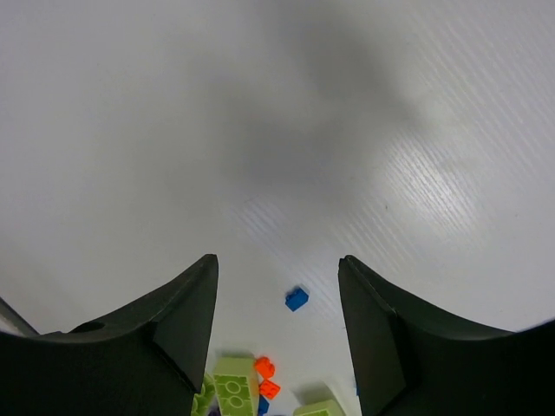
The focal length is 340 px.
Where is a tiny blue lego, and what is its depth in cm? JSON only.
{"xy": [296, 298], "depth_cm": 26.0}
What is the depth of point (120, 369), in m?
0.059
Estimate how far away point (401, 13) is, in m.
0.191
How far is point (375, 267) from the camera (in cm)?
24.5
